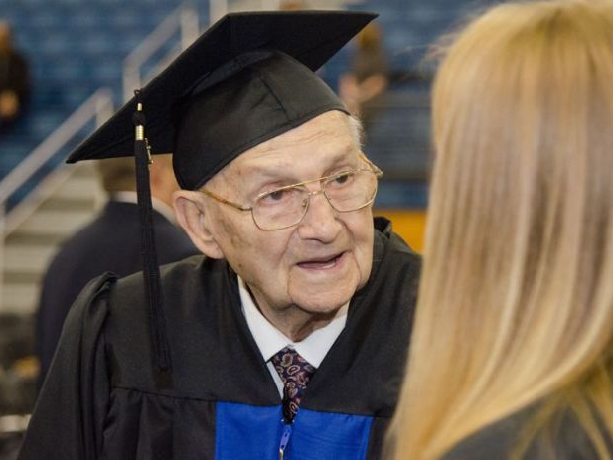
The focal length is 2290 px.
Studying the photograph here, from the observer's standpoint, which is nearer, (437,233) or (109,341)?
(437,233)

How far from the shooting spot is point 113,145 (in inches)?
191

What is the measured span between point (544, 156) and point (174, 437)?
82.5 inches

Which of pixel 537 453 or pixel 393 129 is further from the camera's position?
pixel 393 129

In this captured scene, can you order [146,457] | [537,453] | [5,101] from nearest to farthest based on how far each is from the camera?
[537,453] → [146,457] → [5,101]

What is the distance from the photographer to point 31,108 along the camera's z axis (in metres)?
23.4

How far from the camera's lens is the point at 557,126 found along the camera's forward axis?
2.54 meters

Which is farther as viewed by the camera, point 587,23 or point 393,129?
point 393,129

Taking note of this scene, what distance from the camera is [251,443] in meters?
4.38

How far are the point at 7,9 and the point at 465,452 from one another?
2282 cm

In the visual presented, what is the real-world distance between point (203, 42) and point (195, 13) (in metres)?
18.5

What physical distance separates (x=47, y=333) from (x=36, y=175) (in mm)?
14917

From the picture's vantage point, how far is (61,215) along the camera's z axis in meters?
21.4

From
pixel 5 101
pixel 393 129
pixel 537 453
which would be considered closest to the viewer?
pixel 537 453

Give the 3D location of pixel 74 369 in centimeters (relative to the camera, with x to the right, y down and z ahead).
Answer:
(-47, 28, 461)

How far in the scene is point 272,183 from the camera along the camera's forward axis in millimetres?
4512

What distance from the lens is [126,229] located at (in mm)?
7379

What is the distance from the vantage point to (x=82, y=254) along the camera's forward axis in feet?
24.1

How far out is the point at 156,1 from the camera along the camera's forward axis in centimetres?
2417

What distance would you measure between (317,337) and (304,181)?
1.09ft

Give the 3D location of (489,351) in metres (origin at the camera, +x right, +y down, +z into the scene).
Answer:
(0.21, 0.14, 2.67)

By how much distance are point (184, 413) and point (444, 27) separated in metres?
17.1

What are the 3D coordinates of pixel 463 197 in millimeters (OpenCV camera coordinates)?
(185, -39, 2688)
